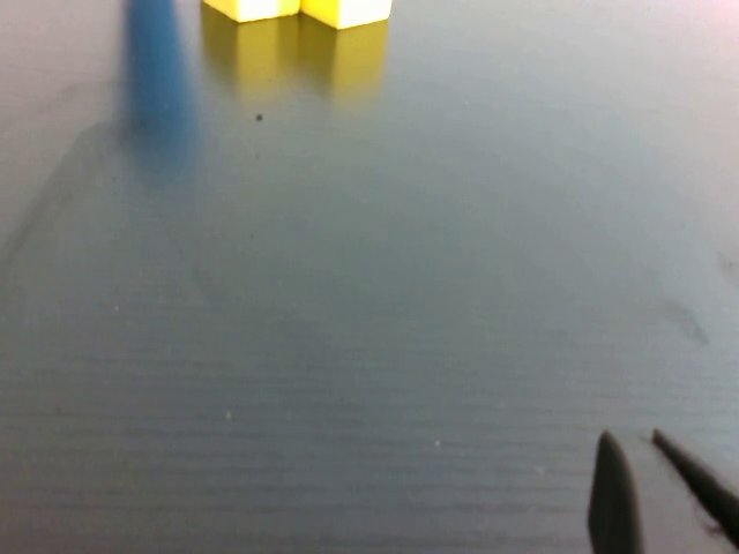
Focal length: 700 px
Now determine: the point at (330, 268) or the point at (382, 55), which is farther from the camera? the point at (382, 55)
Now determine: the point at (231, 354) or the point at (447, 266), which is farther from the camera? the point at (447, 266)
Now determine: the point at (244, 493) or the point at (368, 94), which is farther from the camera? the point at (368, 94)
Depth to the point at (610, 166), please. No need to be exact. 27 cm
